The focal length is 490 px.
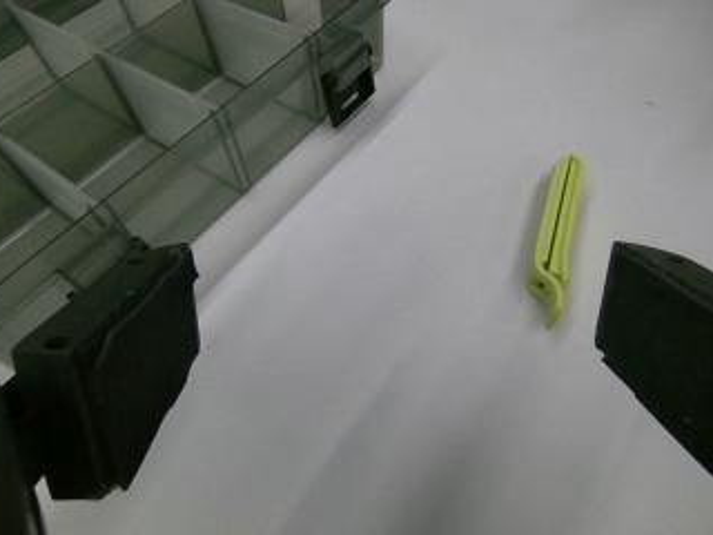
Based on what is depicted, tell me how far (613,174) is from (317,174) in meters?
0.117

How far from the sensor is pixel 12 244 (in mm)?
186

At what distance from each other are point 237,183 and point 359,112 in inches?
2.61

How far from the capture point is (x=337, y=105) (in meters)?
0.196

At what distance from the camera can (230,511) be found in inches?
5.15

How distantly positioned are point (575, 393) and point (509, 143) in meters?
0.105

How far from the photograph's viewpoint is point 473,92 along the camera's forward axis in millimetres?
216

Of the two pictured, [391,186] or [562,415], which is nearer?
[562,415]

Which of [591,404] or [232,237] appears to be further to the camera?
[232,237]

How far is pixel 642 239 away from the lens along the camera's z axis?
0.554 feet

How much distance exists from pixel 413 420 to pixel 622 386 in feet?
0.208

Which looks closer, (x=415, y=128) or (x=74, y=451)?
(x=74, y=451)

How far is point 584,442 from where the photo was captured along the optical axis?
0.134 metres

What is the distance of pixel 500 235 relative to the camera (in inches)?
6.85

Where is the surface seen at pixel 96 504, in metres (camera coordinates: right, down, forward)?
(-0.071, 0.065, 0.134)

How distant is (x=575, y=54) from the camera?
0.227 m

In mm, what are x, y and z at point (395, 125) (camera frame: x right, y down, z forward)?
(17, -61, 208)

